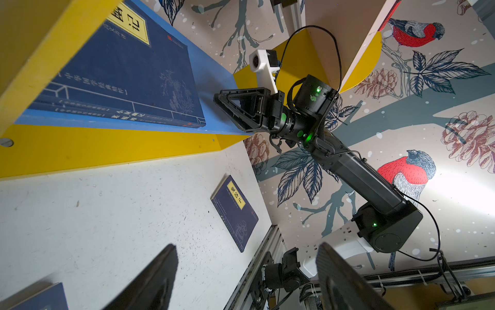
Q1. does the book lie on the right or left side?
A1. left

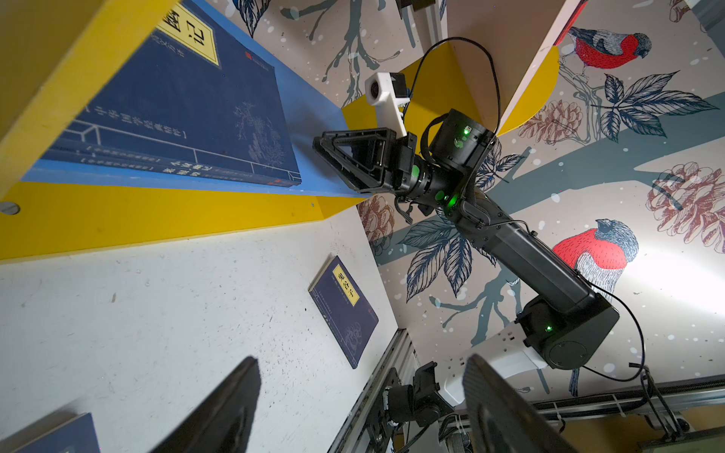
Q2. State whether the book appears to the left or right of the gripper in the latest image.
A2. left

